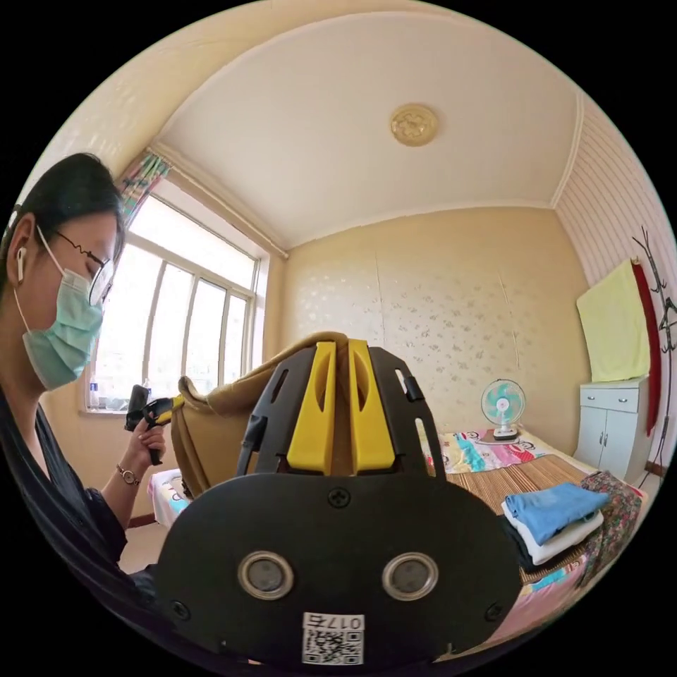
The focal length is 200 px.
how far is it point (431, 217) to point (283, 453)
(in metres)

around 2.843 m

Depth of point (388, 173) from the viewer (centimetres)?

around 167.6 cm

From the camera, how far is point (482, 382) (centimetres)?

around 161.1 cm

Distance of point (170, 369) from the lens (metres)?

around 1.459 m

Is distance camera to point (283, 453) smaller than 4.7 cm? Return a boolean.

false

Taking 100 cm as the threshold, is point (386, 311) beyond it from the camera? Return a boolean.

true

